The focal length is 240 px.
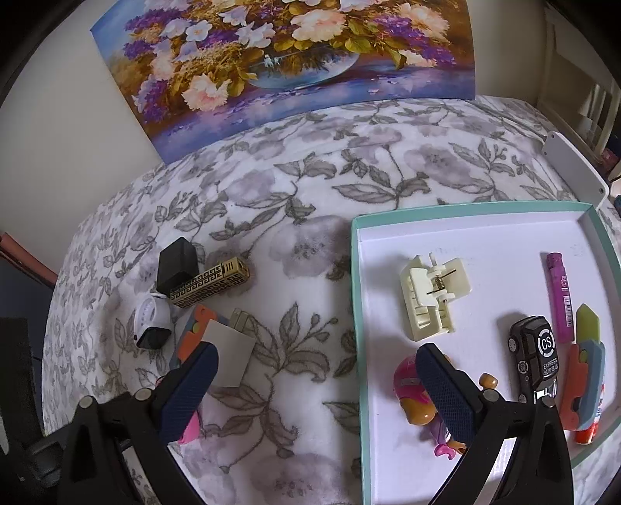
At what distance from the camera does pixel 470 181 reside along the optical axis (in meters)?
0.188

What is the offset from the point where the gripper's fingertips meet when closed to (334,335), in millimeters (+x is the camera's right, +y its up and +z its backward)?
(13, -7, -35)

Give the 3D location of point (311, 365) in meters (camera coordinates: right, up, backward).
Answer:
(-0.002, -0.064, -0.158)

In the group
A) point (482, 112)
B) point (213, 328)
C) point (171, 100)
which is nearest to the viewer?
point (213, 328)

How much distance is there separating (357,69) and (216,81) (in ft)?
0.684

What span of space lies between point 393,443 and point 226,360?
0.123 metres

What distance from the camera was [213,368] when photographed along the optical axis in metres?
0.098

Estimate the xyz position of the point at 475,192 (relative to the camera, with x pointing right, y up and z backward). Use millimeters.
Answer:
(155, 78, -182)

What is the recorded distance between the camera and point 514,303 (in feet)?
0.437

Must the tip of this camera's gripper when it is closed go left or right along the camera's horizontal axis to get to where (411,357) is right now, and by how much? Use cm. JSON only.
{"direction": "right", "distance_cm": 5.3}

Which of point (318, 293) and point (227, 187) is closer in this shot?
point (318, 293)

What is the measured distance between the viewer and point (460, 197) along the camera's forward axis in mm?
184

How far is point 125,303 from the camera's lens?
0.773 ft

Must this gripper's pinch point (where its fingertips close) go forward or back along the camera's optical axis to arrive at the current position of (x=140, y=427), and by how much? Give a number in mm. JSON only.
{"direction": "back", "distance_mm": 83}

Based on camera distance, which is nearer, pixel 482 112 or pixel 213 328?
pixel 213 328

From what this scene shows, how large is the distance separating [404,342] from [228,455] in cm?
16.1

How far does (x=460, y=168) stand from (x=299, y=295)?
0.206m

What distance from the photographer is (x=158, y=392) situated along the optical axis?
0.064 meters

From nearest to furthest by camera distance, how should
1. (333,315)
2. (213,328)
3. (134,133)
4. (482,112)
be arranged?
1. (213,328)
2. (333,315)
3. (482,112)
4. (134,133)

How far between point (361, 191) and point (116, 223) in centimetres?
44.7

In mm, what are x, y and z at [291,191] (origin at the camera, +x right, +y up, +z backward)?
(-24, 83, -231)

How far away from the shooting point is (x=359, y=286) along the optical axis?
0.498ft

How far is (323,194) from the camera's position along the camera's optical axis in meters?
0.220

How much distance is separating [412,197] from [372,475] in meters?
0.224

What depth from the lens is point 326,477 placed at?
120 millimetres

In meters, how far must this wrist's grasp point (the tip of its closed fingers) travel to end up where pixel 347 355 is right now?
0.039

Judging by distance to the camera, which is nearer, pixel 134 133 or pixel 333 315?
pixel 333 315
